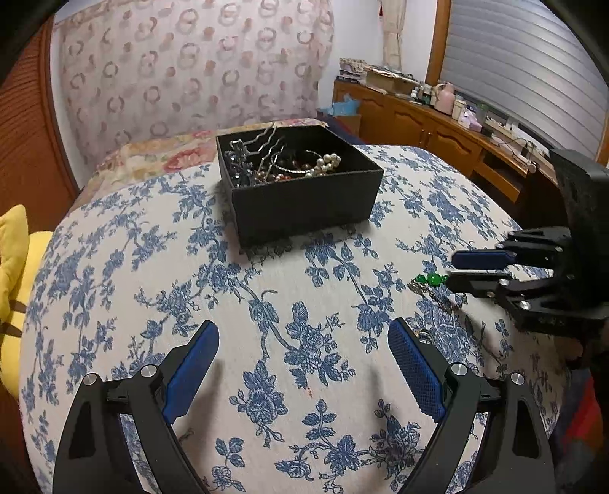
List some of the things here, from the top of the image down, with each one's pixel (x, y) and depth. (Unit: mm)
cardboard box: [392, 84]; 1249 mm
cardboard box: [353, 122]; 1628 mm
wooden cabinet: [407, 126]; 1296 mm
wooden cabinet: [462, 154]; 1012 mm
black box: [262, 213]; 169 mm
green bead bracelet: [433, 279]; 176 mm

